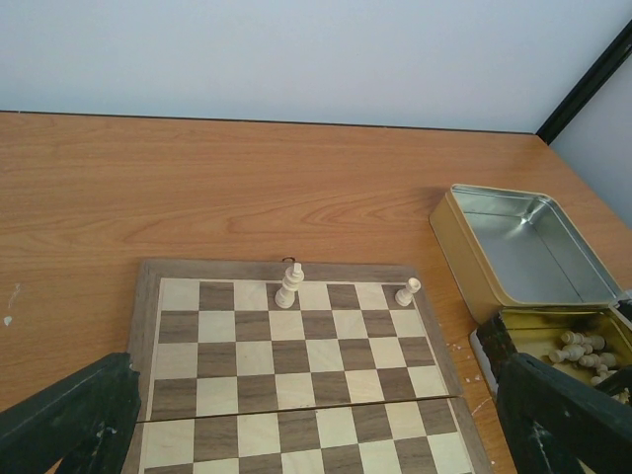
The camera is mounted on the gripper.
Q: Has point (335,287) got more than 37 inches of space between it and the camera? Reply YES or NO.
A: NO
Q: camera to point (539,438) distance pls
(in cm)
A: About 8.0 centimetres.
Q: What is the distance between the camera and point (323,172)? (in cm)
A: Looks like 54.2 centimetres.
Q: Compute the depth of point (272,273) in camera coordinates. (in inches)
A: It's 15.0 inches away.
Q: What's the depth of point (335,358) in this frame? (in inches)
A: 13.3 inches, roughly.
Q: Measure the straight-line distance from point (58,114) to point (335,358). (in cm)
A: The distance is about 45.3 centimetres.
